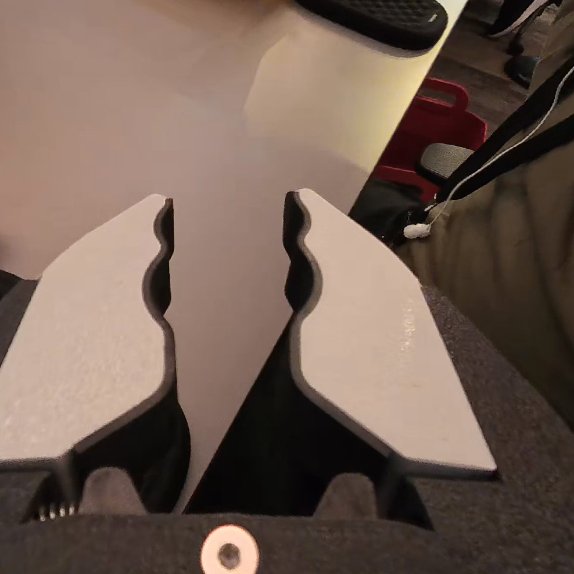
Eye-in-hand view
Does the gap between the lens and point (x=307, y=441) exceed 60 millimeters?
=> Yes.
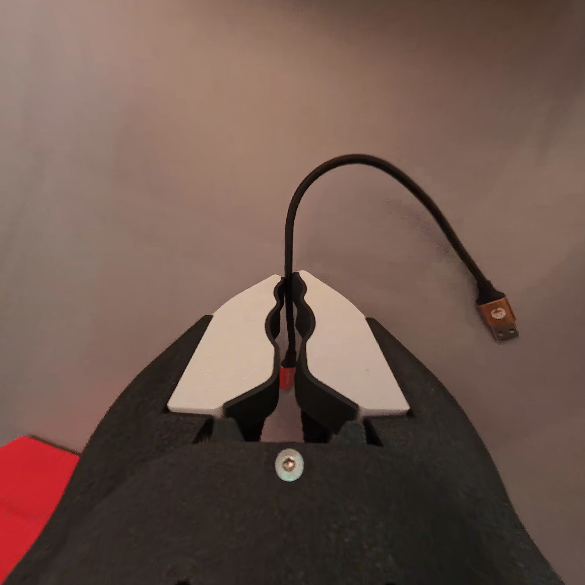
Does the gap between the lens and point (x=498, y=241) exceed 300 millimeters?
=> No.
